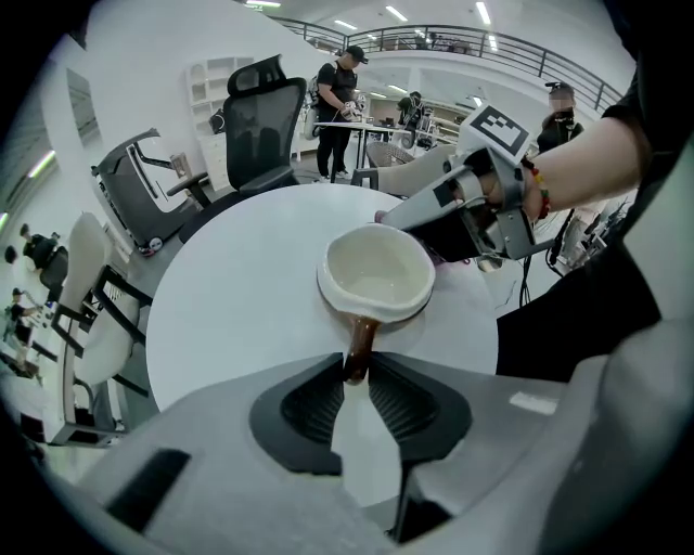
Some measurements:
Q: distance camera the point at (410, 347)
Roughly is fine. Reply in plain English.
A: Along the camera's viewing axis, the point at (410, 347) is 6 in out.
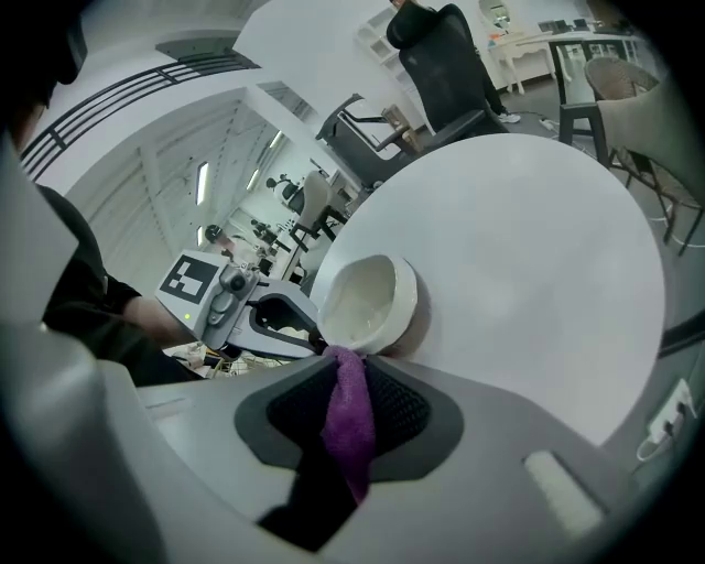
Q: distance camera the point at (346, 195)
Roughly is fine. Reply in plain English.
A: Along the camera's viewing axis, the point at (346, 195) is 107 in out.
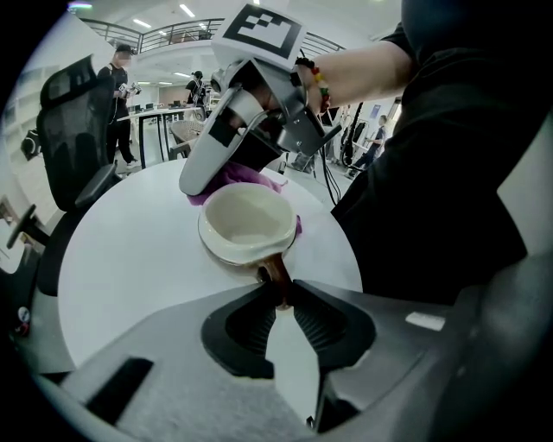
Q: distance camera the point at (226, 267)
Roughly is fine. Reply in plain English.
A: Along the camera's viewing axis, the point at (226, 267) is 6 in out.
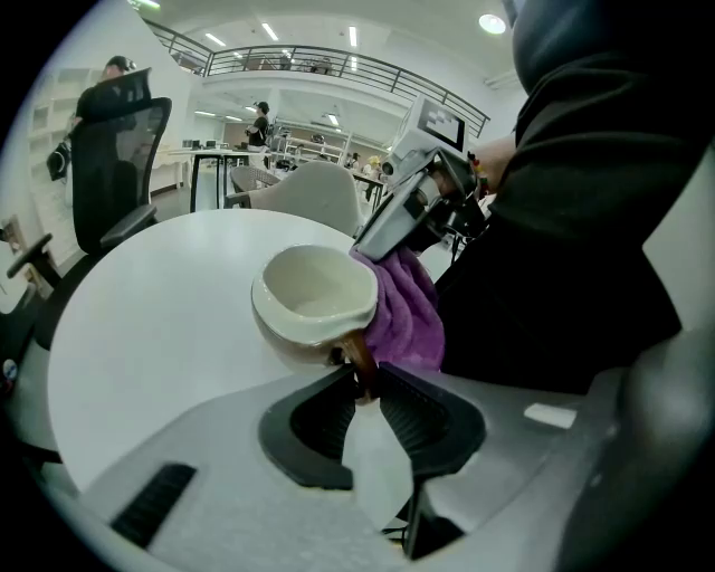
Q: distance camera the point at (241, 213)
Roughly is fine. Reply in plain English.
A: Along the camera's viewing axis, the point at (241, 213) is 12 in out.
